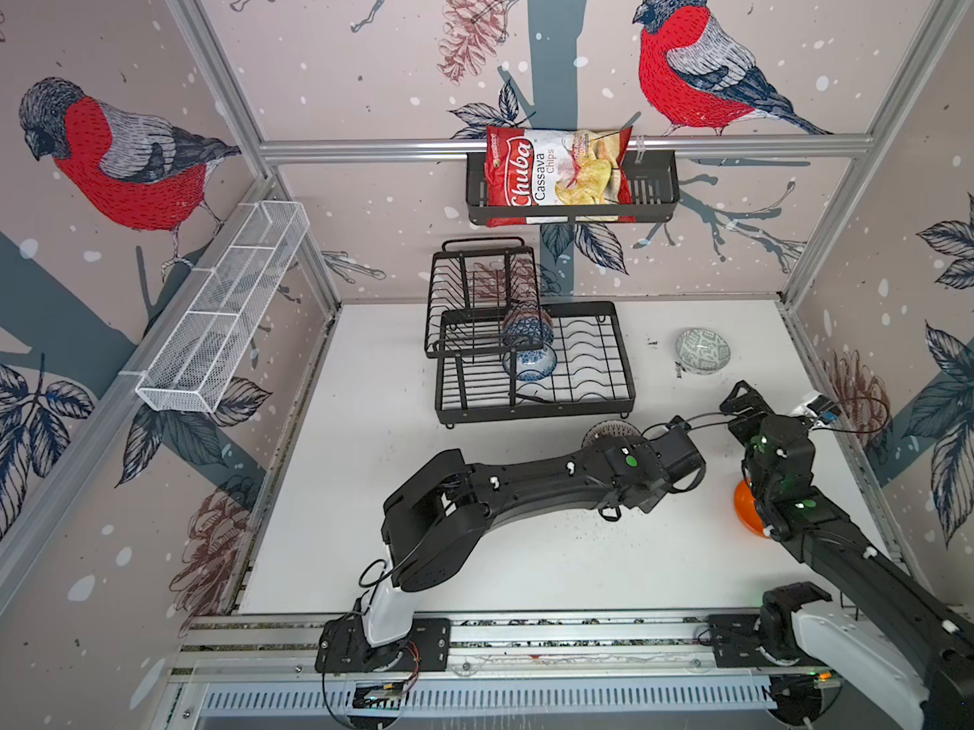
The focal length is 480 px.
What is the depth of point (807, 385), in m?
1.079
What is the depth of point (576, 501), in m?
0.563
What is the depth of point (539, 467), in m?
0.532
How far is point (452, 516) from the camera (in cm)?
45.6
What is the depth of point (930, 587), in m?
0.842
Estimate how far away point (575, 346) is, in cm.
112.7
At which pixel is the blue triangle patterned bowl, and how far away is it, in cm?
(527, 325), 112.5 cm
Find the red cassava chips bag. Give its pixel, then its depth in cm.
(533, 176), 91.3 cm
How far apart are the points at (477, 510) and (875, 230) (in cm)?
101.3
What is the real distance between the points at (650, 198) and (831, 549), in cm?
67.6
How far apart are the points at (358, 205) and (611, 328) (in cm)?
65.2
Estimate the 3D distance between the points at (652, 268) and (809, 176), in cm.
39.1
